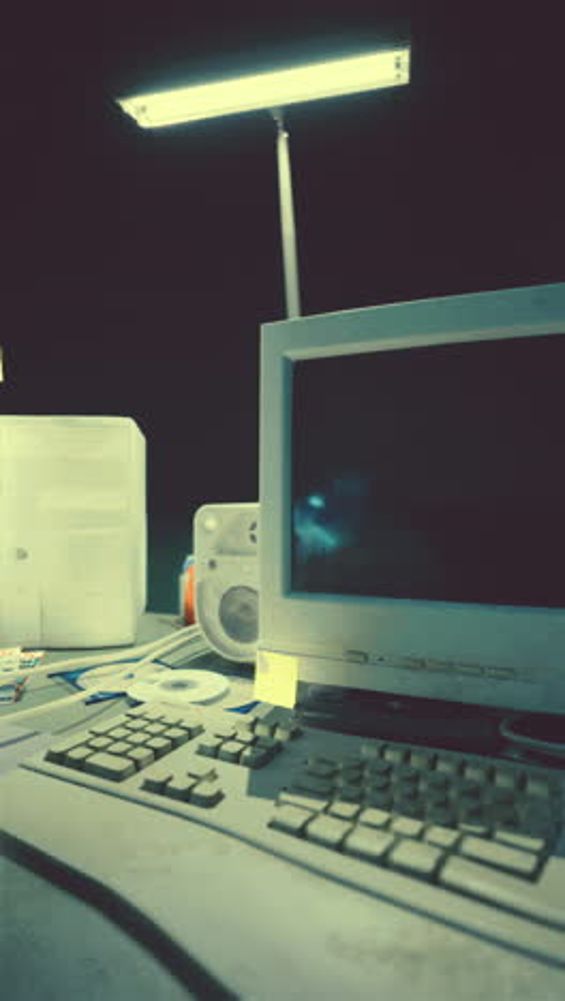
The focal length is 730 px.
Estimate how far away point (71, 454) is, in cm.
92.7
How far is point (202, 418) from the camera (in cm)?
130.6
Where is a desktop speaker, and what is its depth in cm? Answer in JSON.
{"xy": [227, 578], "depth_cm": 88.3}
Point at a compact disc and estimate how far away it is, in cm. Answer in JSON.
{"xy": [178, 687], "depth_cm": 76.6}
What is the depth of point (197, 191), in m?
1.29
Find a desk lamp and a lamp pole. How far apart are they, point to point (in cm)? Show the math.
Desk lamp: pixel (275, 103), depth ≈ 97.1 cm
Lamp pole: pixel (287, 214), depth ≈ 102.4 cm
Gap across the image ≈ 12.9 cm
Depth gap = 102.4 - 97.1 = 5.3 cm
Distance = sqrt(gap across the image^2 + depth gap^2) = sqrt(12.9^2 + 5.3^2) = 13.9 cm
